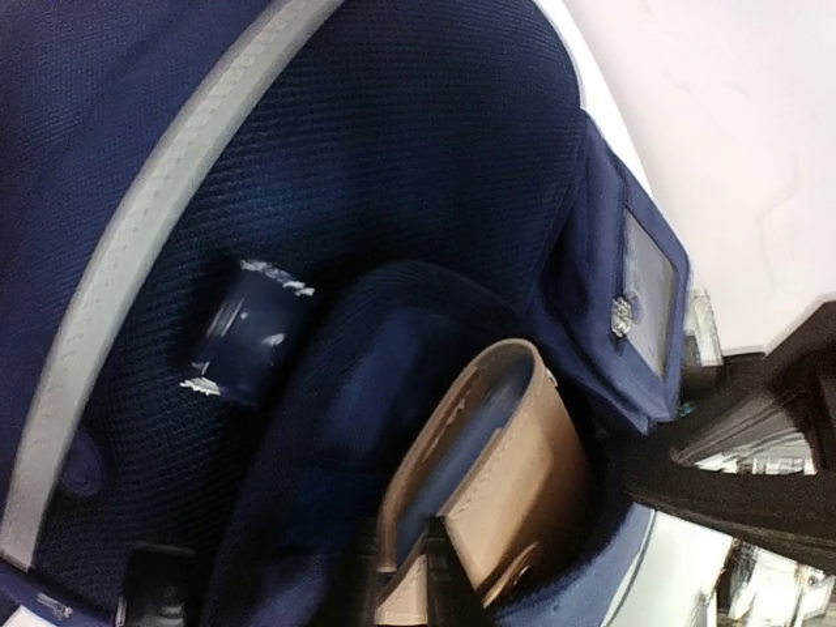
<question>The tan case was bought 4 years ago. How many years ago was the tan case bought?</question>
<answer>The tan case was bought 4 years ago.</answer>
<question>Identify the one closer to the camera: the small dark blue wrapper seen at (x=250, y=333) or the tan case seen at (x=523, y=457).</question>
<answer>The small dark blue wrapper</answer>
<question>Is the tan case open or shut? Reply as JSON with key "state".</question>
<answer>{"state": "open"}</answer>
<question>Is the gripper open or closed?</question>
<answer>The gripper is partly closed, with its fingers around the edge of the tan case.</answer>
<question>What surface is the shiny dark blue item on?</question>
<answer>Navy textured fabric of a bag</answer>
